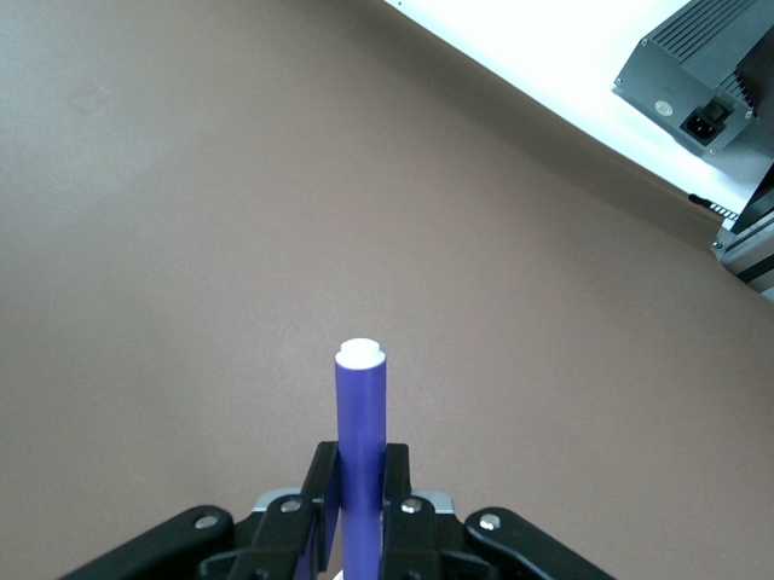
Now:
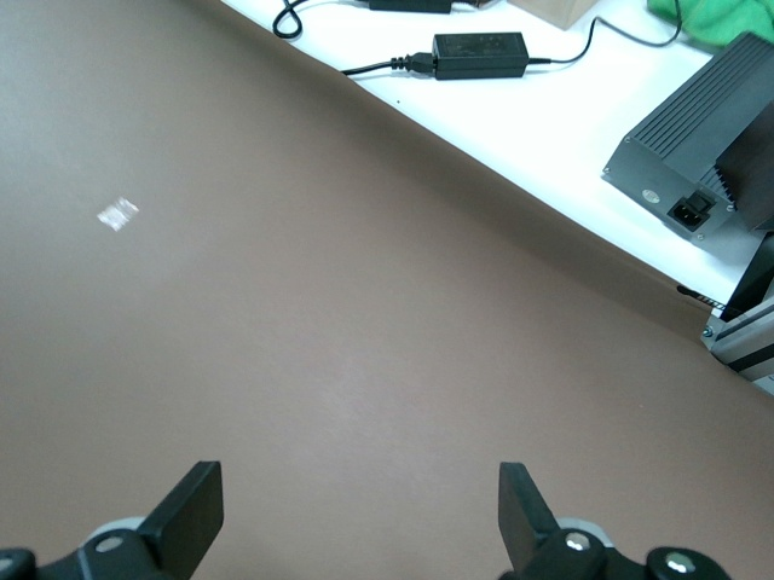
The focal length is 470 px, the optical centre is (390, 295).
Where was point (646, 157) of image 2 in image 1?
[663, 62]
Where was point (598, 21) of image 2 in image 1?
out of view
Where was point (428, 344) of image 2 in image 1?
[428, 245]
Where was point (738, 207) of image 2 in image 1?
[757, 113]
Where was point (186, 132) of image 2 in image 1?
[169, 21]
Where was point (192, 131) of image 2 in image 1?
[175, 20]
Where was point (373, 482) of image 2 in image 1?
hidden
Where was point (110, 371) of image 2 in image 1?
[83, 262]
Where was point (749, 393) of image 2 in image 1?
[756, 303]
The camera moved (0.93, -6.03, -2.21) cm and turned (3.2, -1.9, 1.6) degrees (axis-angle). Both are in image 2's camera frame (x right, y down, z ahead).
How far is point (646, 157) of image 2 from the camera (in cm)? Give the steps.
Same point in image 1: (663, 62)
Lens distortion: small
Without the rotation = (663, 62) rotated by (-3.2, 1.9, -1.6) degrees = (670, 82)
Disparity in y = 82 - 157 = -75 px
Pixels from centre = 82 - 295 = -213 px
Depth = (focal length * move down - pixels from centre * move ahead) / disparity = (470 * (-6.03) - (-213) * (-2.21)) / (-75) = (-2834.1 - 470.73) / (-75) = -3304.83 / (-75) = 44.1 cm
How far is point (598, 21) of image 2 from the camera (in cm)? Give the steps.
Same point in image 1: out of view, so can't triangulate
Estimated depth ≈ 59.7 cm
